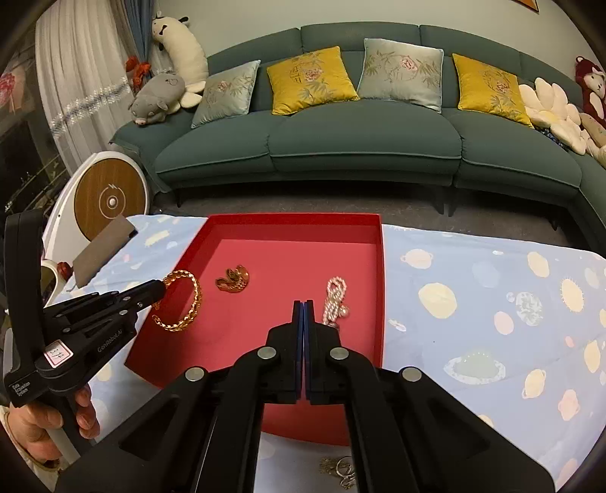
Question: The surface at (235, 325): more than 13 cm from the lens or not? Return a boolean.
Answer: true

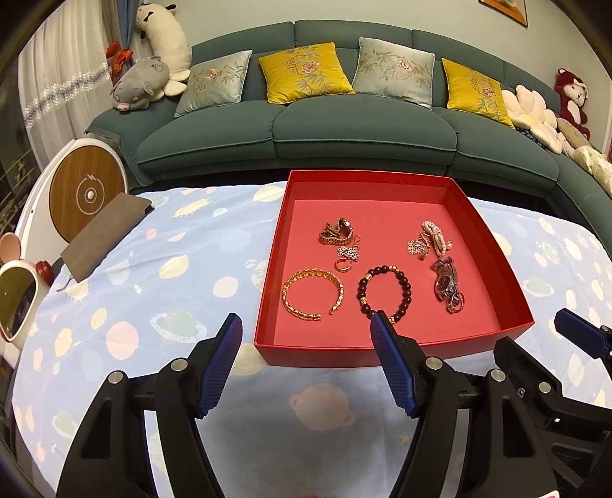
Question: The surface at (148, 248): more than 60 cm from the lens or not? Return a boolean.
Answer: false

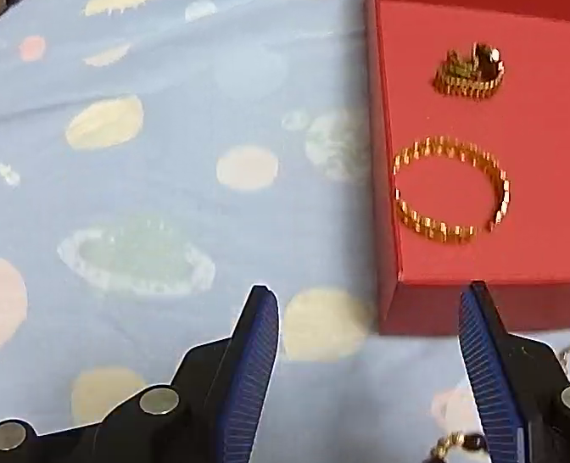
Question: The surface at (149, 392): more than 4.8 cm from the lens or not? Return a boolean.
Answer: true

